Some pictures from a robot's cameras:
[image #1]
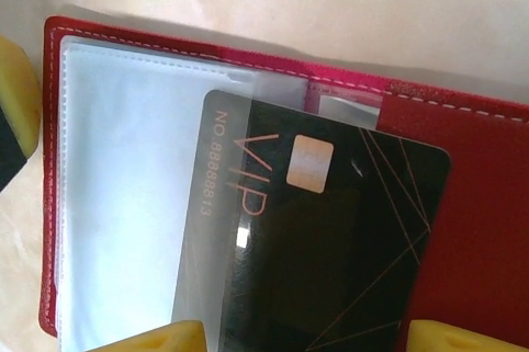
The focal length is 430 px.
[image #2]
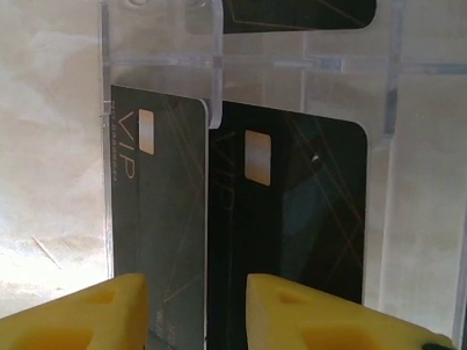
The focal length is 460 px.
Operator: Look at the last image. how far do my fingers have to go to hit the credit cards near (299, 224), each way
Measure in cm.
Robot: 2.0cm to the right / 1.6cm up / 0.3cm forward.
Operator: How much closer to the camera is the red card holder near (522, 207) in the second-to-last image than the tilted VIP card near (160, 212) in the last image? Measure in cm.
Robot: 3.3cm.
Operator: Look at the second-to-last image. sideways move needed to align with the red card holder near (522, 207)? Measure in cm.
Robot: 4.1cm to the right.
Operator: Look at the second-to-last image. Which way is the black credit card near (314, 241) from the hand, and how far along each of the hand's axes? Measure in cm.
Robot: 0.2cm to the right / 1.8cm up / 1.2cm forward.
